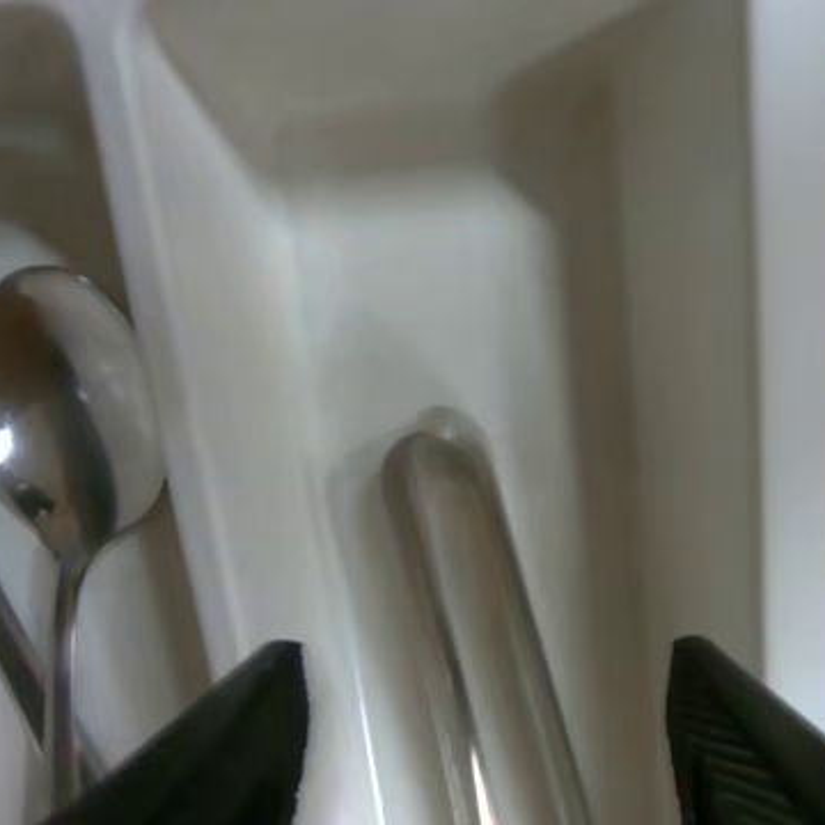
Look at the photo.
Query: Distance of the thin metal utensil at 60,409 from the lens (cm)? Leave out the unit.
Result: 14.2
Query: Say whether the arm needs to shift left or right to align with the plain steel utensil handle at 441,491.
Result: left
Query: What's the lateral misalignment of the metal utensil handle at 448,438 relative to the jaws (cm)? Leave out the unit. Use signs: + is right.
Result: -1.0
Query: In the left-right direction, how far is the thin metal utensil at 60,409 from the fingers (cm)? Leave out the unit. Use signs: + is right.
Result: -8.2
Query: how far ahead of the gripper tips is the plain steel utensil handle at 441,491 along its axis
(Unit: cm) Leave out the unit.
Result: 7.6
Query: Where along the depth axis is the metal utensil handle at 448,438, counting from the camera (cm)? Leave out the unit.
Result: 17.2
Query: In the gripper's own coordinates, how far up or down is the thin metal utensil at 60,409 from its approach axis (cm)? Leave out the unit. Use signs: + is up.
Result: +1.1
